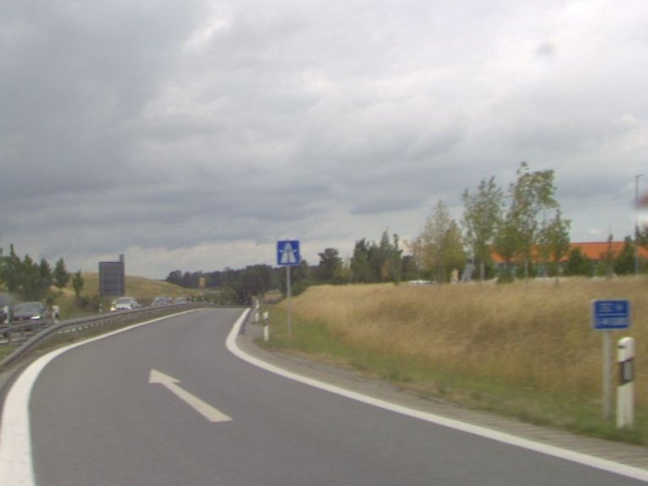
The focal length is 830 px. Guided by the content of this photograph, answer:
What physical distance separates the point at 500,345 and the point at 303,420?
36.2 feet

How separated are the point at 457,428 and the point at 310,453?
2.25 metres

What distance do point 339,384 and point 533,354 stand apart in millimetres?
6279

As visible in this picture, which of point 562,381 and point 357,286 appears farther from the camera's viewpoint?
point 357,286

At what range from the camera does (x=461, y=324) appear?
24.0 m

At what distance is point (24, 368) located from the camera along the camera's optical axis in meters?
16.0

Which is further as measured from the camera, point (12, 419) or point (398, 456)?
point (12, 419)

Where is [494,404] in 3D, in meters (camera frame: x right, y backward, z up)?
(2.17, -11.02, -2.03)

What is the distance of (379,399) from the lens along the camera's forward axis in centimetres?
1186

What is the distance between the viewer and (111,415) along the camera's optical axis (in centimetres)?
991

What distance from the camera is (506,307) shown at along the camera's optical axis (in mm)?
23531

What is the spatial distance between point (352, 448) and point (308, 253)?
69.1ft

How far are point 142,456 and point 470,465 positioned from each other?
9.76 feet

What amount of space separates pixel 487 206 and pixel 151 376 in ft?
110

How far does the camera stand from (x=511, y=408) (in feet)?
35.6

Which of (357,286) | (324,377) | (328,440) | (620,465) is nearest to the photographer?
(620,465)

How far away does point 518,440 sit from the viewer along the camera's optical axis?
868cm

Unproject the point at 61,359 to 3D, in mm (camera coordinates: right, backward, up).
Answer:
(-6161, -18672, -2609)

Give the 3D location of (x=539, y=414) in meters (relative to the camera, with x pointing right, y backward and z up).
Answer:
(2.60, -10.48, -2.03)

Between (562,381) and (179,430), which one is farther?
(562,381)

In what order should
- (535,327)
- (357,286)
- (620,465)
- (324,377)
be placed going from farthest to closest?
(357,286) → (535,327) → (324,377) → (620,465)

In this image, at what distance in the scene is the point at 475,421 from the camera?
9957 mm

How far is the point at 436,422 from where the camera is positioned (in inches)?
385
